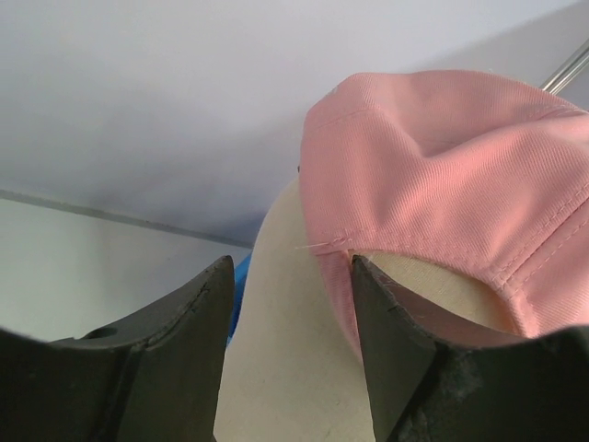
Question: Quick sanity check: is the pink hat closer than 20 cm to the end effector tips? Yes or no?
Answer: Yes

